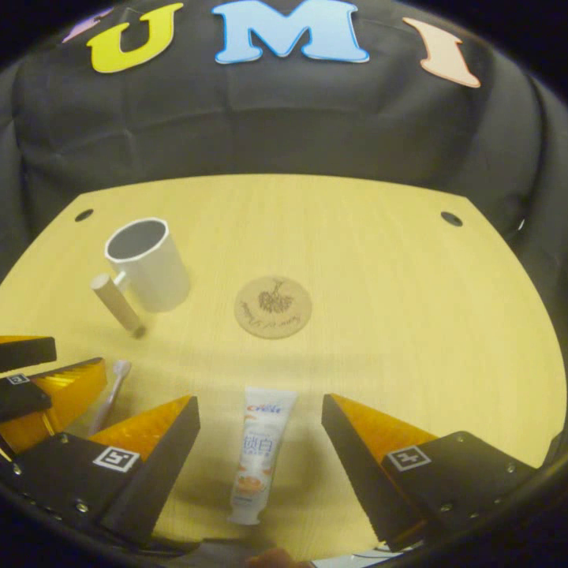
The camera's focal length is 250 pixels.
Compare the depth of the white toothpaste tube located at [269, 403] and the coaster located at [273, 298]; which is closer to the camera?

That's the white toothpaste tube.

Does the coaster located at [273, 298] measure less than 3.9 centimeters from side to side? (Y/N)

N.

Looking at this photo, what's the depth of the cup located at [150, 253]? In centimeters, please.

About 21.5 centimeters.

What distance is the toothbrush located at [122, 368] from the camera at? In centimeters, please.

Roughly 21.8 centimeters from the viewpoint.

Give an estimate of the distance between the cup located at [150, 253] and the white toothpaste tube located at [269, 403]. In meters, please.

It comes to 0.181 meters.

